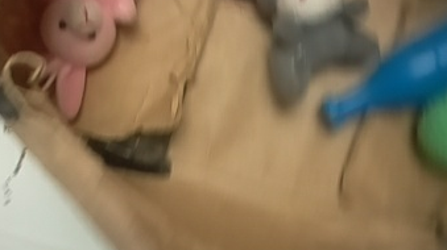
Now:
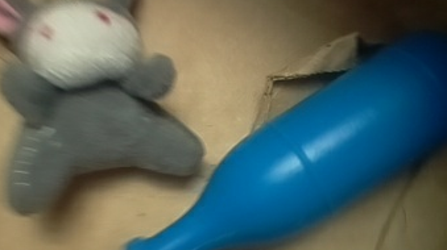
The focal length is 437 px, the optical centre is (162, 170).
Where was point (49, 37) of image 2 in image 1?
out of view
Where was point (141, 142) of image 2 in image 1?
[349, 45]
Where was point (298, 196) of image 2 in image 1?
[446, 59]
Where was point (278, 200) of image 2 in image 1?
[436, 63]
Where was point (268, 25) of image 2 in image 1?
out of view
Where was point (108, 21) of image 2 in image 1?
out of view
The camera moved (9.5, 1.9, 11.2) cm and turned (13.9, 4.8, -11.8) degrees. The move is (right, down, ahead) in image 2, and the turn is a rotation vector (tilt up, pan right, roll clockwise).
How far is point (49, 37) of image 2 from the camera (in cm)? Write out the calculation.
Match in image 1: out of view, so can't triangulate
Depth: about 12.3 cm
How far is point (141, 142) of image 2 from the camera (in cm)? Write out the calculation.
Match in image 1: (349, 45)
Lens distortion: small
Corrected for the turn = (349, 45) rotated by (-13.9, -4.8, 11.8) degrees = (312, 190)
Disparity in x = 312 - 141 = 171 px
Pixels from centre = 312 - 162 = 150 px
Depth = (focal length * move right - pixels from centre * move ahead) / disparity = (437 * 9.5 - 150 * 11.2) / 171 = (4151.5 - 1680) / 171 = 2471.5 / 171 = 14.5 cm
